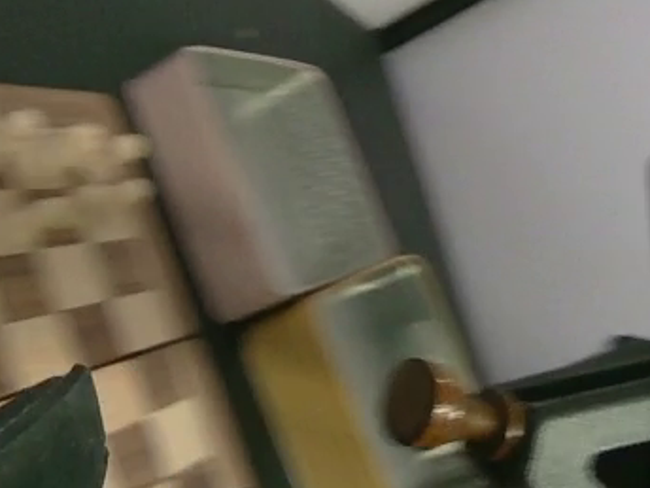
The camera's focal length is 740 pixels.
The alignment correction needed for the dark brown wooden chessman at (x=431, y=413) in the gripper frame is 0.8 centimetres right and 2.5 centimetres down.
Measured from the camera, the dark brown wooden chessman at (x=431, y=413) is 13.1 centimetres away.
